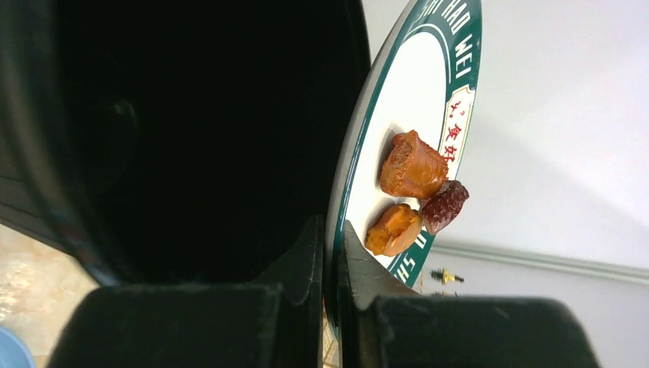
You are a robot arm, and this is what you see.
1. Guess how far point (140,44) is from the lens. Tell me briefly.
Somewhere near 10.6 inches.
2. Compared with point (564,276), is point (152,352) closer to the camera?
yep
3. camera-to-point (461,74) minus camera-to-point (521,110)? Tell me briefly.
Roughly -15.0 inches.
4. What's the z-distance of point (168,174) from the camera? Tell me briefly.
The camera is 12.3 inches from point (168,174).
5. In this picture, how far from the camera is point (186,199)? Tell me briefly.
It's roughly 11.7 inches from the lens.
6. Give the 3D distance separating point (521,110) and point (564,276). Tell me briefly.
Straight line: 21.4 inches.
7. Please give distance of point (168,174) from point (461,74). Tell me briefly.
10.5 inches
